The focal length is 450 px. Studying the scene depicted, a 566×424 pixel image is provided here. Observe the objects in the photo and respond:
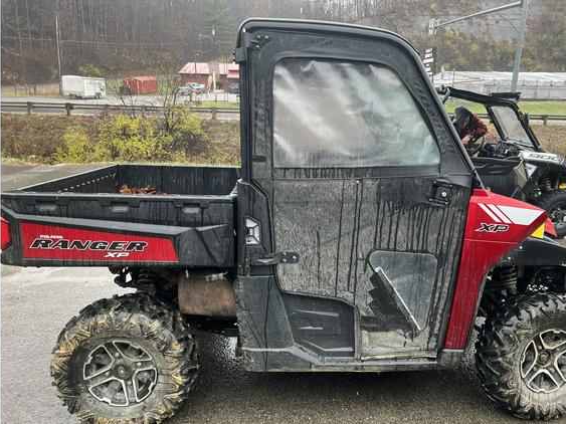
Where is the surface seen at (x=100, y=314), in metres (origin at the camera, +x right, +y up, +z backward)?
(-0.99, -0.56, -2.45)

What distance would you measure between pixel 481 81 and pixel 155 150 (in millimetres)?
14020

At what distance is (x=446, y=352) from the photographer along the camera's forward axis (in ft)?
8.12

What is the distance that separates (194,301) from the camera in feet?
8.85

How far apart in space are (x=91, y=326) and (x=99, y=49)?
13.9 metres

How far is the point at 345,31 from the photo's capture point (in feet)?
7.21

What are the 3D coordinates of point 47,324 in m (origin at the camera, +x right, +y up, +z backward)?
(-1.95, -0.93, -3.79)

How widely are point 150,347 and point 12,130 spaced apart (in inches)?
533

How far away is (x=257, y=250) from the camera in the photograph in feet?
7.63

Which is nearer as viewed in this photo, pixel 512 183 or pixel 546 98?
pixel 512 183

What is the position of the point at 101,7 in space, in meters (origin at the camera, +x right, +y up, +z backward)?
(-5.49, 6.18, -13.73)

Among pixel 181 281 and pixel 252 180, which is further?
pixel 181 281

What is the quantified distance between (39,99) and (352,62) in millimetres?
14945

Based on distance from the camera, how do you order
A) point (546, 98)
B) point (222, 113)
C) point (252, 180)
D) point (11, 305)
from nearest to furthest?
point (252, 180)
point (11, 305)
point (222, 113)
point (546, 98)

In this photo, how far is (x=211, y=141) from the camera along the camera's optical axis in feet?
43.6

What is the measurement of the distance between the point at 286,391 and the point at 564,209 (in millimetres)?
6292

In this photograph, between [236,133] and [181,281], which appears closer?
[181,281]

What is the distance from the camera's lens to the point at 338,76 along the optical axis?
224 centimetres

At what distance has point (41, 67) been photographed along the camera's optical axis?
14.5 meters

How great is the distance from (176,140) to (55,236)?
1134cm

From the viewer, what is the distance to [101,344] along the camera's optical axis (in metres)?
2.47

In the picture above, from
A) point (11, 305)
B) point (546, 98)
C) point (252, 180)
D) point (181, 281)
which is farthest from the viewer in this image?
point (546, 98)

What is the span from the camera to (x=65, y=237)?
234 centimetres
